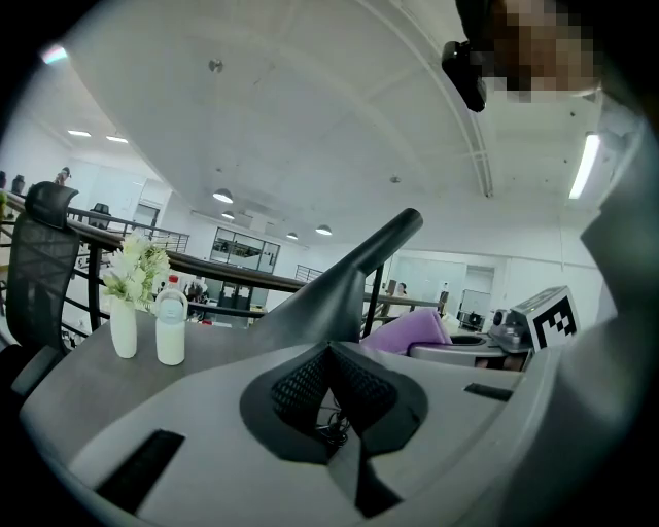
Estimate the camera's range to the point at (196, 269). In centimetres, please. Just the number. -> 58.5
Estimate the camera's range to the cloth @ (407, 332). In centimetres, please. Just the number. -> 16.0
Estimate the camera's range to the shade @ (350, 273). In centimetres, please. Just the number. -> 20.5
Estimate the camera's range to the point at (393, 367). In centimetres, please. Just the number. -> 7.0
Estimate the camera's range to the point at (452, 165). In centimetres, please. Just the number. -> 220.6
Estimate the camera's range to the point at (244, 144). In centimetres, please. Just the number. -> 263.4
